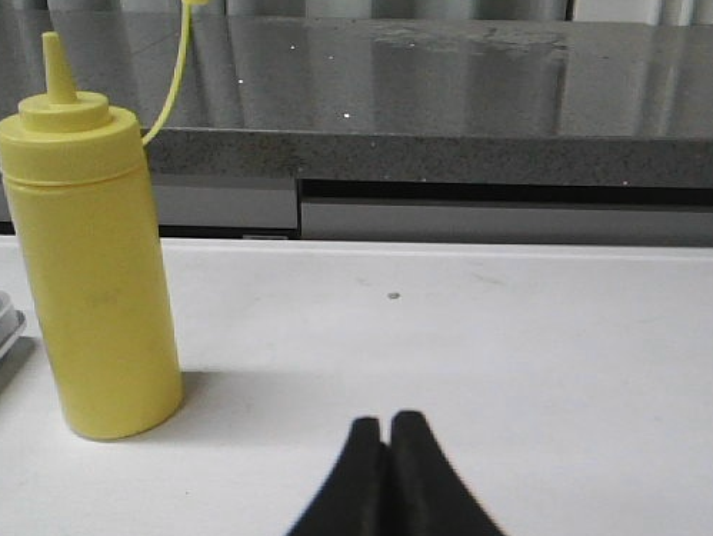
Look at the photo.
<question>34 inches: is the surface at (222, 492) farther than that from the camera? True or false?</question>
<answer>false</answer>
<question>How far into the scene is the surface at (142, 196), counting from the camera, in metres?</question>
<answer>0.339 metres</answer>
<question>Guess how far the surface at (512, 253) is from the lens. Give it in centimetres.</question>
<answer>57.3 centimetres</answer>
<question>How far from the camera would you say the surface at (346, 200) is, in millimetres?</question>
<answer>596 millimetres</answer>
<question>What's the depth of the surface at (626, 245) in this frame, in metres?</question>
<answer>0.594 metres</answer>
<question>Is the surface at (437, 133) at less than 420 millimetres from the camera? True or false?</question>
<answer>false</answer>
